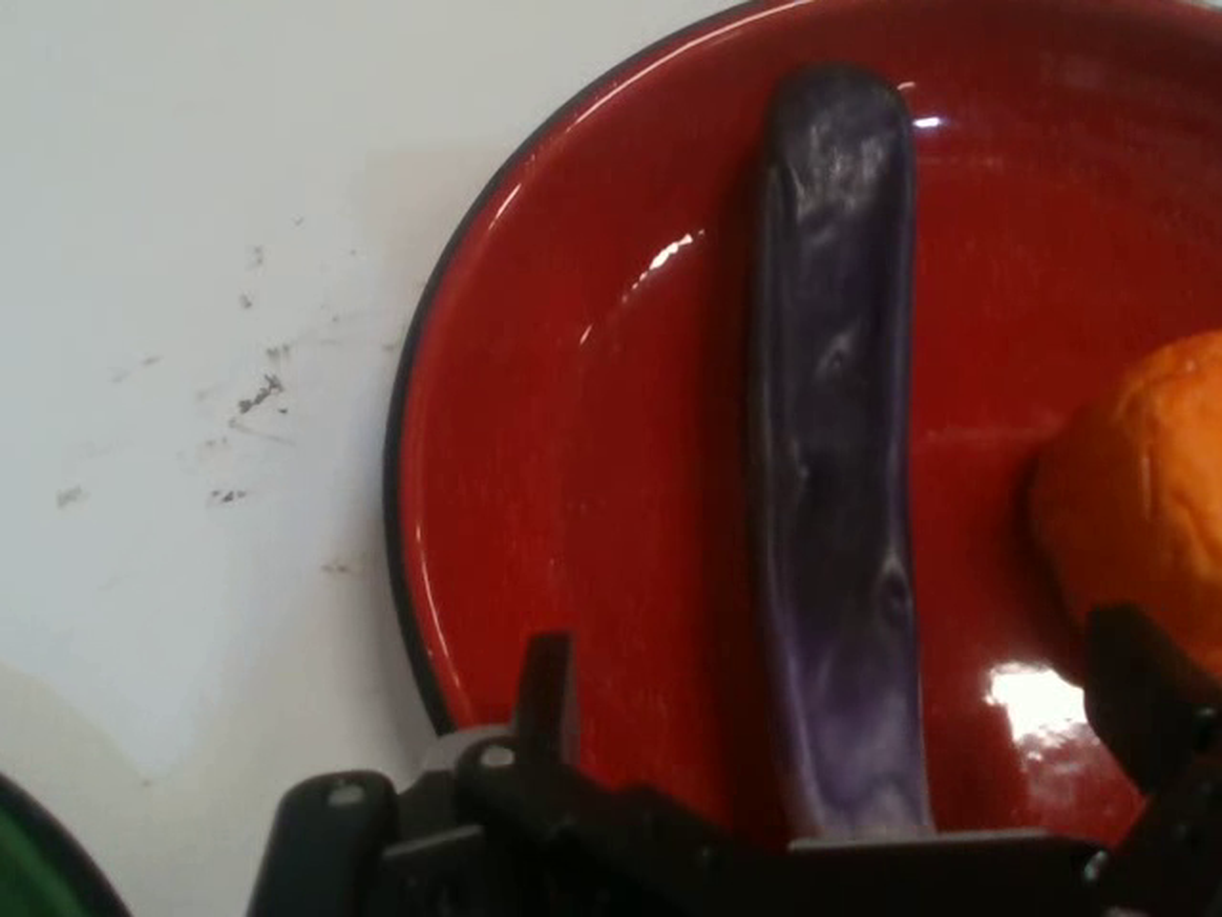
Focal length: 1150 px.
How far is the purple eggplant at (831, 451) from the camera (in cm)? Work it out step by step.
Actual size ≈ 3.0 cm
Opposite edges: (749, 454), (906, 450)
Size in the image = √((906 - 749)² + (454 - 450)²) = 157 px
Distance = focal length · actual size / size in the image = 1150 · 3.0 / 157 = 22.0 cm
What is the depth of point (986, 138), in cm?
28.8
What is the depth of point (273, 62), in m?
0.319
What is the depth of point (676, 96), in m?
0.269
